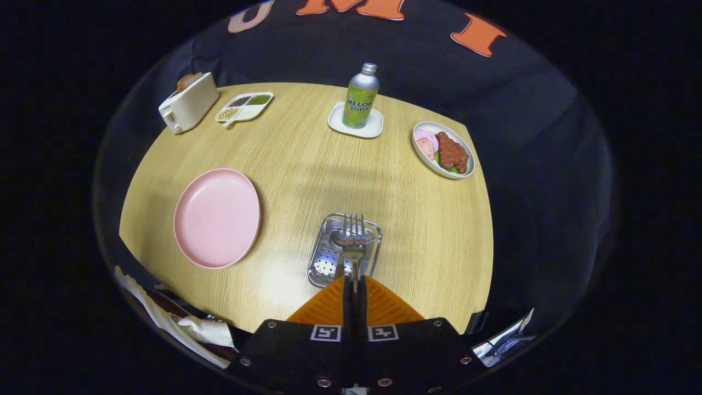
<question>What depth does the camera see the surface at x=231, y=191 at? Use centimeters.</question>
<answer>Roughly 28.2 cm.</answer>
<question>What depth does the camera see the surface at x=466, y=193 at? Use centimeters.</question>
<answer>Roughly 38.6 cm.</answer>
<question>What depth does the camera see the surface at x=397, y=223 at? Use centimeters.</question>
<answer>Roughly 32.3 cm.</answer>
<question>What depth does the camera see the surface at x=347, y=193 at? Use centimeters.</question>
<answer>Roughly 33.2 cm.</answer>
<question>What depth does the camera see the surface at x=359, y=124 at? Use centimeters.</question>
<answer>Roughly 38.2 cm.</answer>
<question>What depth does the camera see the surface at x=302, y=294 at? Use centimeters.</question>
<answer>Roughly 24.4 cm.</answer>
